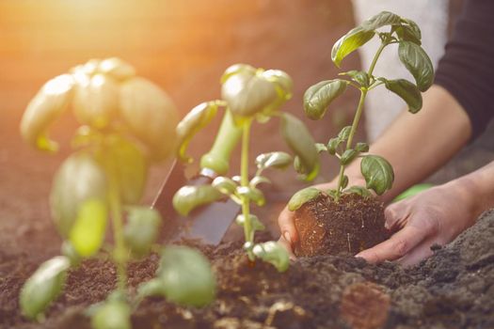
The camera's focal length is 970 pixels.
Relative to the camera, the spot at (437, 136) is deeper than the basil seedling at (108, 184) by 26.8 inches.
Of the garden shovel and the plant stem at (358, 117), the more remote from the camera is the garden shovel.
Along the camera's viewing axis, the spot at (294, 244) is 44.6 inches out.
